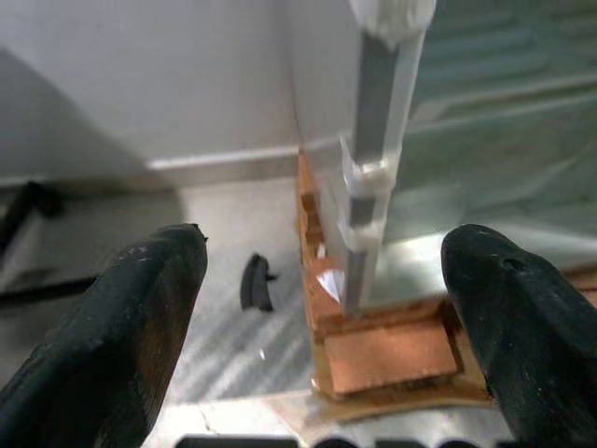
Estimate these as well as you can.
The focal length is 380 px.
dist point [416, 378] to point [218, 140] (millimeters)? 584 mm
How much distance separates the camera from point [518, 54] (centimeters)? 33.5 cm
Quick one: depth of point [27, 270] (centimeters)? 79.4 cm
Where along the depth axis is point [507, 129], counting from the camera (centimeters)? 34.4 cm
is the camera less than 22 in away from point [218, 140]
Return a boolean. False
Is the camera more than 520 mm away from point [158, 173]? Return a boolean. True
